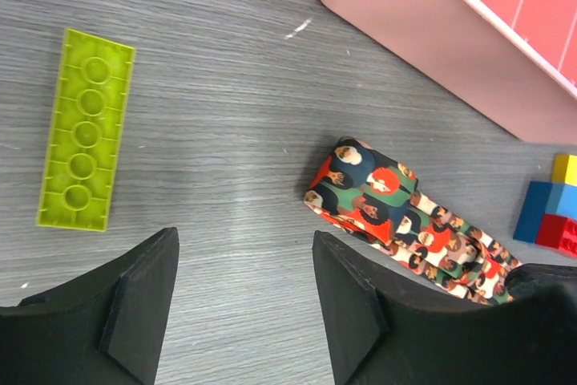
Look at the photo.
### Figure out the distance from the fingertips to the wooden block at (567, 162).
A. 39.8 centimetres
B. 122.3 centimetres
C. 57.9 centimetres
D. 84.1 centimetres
A

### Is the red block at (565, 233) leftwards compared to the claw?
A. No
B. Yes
A

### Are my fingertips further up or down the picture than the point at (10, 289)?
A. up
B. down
A

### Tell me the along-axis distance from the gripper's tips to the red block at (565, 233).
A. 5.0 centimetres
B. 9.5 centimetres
B

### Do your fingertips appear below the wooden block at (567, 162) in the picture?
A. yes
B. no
A

